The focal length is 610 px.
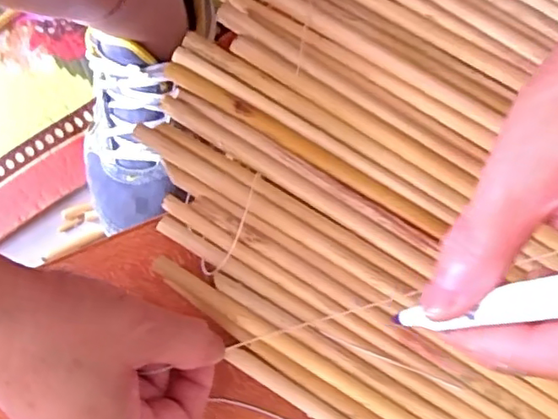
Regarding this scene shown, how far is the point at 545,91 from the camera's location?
20.5 cm

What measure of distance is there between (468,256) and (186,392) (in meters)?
0.133

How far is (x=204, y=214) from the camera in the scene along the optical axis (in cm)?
28.6

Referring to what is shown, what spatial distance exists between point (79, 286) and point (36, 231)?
331mm

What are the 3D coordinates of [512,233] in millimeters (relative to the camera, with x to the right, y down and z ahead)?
(71, 8, 199)

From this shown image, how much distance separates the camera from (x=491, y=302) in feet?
0.656

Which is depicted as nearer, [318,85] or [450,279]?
[450,279]

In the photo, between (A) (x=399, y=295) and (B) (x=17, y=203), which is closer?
(A) (x=399, y=295)

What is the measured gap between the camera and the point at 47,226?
1.691ft

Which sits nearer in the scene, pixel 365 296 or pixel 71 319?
pixel 71 319

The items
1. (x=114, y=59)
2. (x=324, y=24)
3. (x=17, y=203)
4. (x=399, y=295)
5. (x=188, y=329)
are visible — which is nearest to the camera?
(x=188, y=329)

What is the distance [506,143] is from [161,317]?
0.134 metres

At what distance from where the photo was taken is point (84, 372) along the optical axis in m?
0.205

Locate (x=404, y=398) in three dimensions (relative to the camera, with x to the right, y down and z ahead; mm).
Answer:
(54, 82, 267)

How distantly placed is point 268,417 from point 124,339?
0.098m

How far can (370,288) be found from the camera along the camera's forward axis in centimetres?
28.0

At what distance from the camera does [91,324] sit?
20.8 cm

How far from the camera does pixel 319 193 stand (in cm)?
29.5

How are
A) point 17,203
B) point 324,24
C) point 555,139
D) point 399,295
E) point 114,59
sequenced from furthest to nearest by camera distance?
point 17,203 > point 114,59 > point 324,24 > point 399,295 > point 555,139

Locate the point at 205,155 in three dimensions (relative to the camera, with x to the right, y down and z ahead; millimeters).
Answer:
(-36, -26, 291)

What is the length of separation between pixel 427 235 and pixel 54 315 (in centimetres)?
17.2

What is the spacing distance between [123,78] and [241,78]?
0.196 m

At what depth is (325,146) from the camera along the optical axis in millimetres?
301
